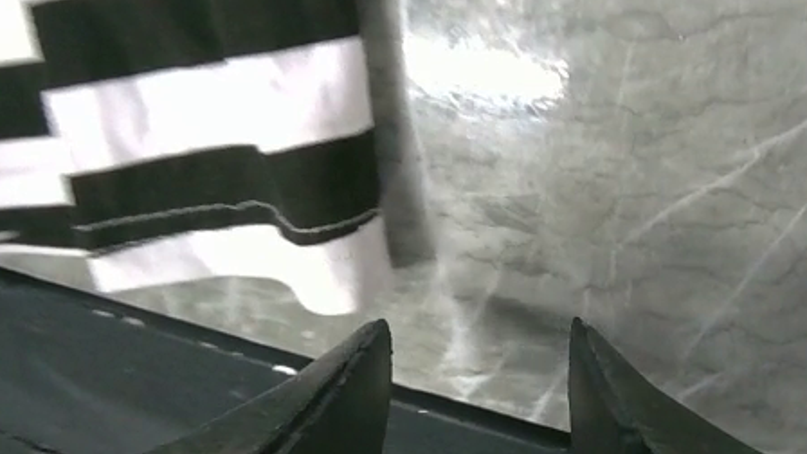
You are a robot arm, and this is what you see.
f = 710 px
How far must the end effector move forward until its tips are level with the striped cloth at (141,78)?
5.0 centimetres
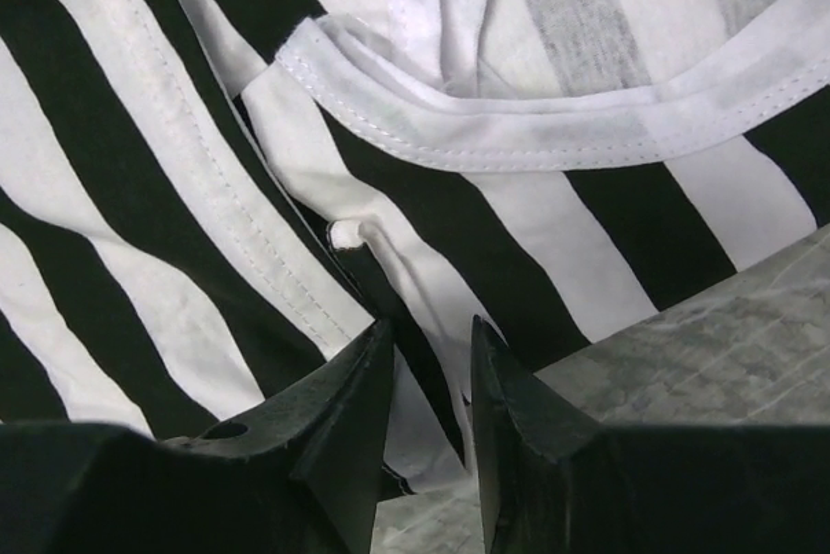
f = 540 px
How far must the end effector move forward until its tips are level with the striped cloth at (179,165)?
2.3 centimetres
